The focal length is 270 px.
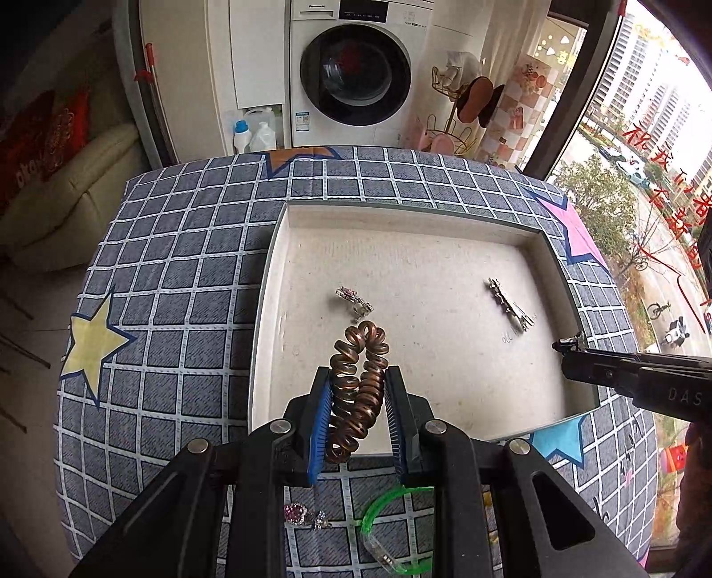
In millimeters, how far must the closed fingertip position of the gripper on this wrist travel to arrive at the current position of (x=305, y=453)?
68

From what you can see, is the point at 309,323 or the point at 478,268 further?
the point at 478,268

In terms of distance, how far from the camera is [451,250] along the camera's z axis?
0.895 feet

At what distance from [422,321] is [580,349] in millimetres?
132

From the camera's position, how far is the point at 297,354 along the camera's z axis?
205 millimetres

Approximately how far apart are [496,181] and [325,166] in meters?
0.262

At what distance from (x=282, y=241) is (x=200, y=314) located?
0.329ft

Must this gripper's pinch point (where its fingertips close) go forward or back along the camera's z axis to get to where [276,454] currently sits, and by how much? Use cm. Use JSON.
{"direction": "back", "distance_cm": 6.8}

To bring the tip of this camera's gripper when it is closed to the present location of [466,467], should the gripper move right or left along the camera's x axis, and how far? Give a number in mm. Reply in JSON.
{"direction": "right", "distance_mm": 26}

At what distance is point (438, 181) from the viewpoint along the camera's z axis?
33.8cm

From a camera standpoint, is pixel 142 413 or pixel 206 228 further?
pixel 206 228

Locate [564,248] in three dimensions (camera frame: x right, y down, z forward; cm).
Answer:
(29.6, -8.1, 31.0)

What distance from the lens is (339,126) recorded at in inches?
45.39

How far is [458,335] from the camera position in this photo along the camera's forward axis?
0.734 ft

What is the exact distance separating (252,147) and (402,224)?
3.703 ft

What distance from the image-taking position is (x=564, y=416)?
194 millimetres

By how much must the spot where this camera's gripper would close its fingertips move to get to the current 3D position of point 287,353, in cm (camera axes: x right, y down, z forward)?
(-5.5, 0.3, 7.4)

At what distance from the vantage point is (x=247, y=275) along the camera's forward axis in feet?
0.782

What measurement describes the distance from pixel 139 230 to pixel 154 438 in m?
0.249

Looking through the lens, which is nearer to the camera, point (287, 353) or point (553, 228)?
point (287, 353)

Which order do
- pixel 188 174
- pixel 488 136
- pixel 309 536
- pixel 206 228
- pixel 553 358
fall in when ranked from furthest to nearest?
pixel 488 136
pixel 188 174
pixel 206 228
pixel 553 358
pixel 309 536

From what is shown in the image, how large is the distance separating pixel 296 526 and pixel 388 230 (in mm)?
278

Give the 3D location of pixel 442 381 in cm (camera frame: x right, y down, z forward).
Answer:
(6.6, 6.1, 20.3)

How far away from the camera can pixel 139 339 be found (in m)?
0.194

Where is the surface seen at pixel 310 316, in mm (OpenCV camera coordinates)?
(-40, 10, 222)

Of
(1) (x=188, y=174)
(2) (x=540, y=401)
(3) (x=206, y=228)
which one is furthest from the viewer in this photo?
(1) (x=188, y=174)

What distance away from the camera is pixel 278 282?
0.232 m
